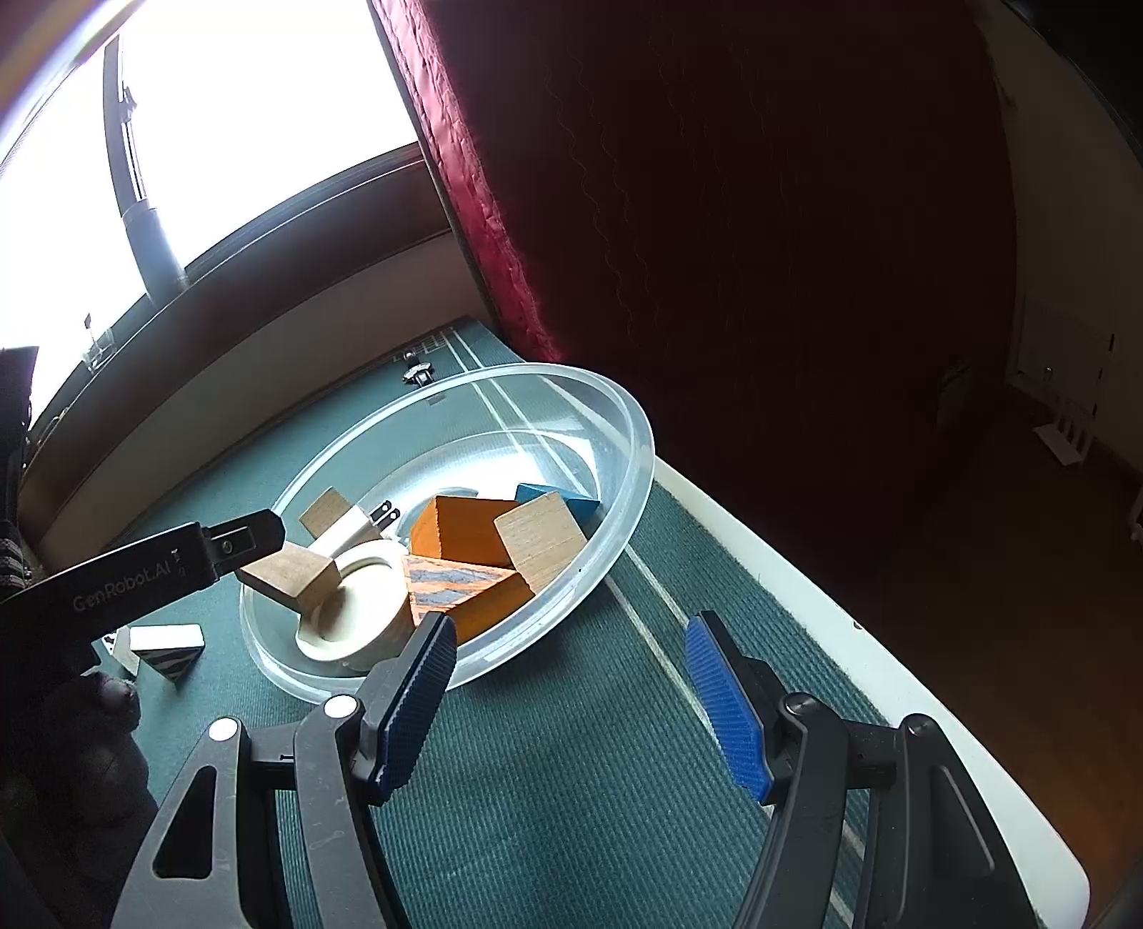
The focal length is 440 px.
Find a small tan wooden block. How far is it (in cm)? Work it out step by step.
Location: (541, 537)
Edges: (511, 558), (574, 520)
Size in the image = √((574 − 511)² + (558 − 520)²) = 74 px
True size ≈ 3.0 cm
Distance = focal length × true size ÷ size in the image = 440 × 3.0 ÷ 74 = 17.8 cm
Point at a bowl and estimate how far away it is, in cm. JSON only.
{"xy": [490, 430], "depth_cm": 29.5}
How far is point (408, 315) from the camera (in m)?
0.528
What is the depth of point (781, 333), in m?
0.406
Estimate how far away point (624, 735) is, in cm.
13.0
